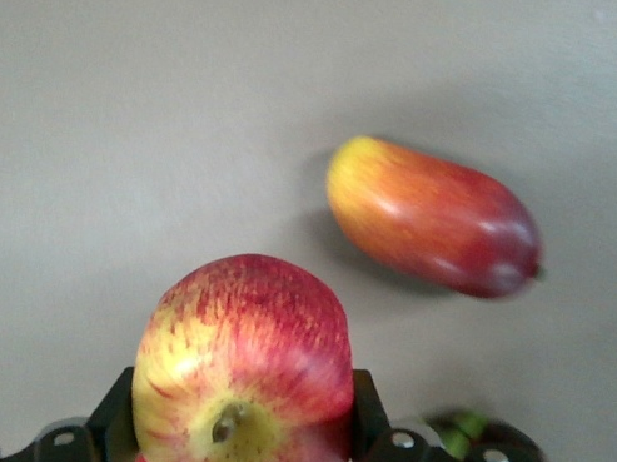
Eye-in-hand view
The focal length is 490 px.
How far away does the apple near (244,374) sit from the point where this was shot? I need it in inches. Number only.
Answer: 4.8
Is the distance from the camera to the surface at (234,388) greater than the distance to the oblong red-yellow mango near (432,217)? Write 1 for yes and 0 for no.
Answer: 0
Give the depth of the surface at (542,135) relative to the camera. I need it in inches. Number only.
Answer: 11.4
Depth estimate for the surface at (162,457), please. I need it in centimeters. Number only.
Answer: 12.7
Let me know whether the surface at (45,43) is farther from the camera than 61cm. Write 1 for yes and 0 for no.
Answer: 0
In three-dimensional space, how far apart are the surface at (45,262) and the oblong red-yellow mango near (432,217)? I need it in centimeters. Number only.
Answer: 24.1
